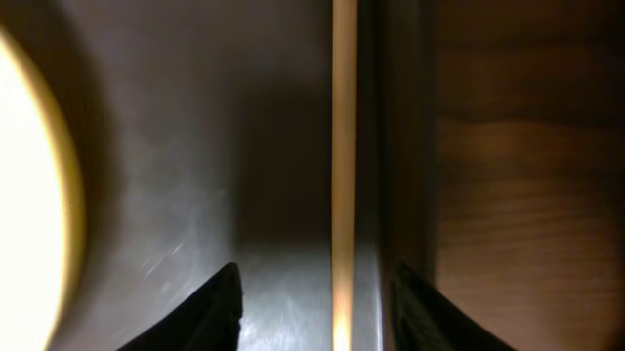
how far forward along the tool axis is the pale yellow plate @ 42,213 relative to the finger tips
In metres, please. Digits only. 0.016
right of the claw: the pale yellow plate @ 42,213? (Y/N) N.
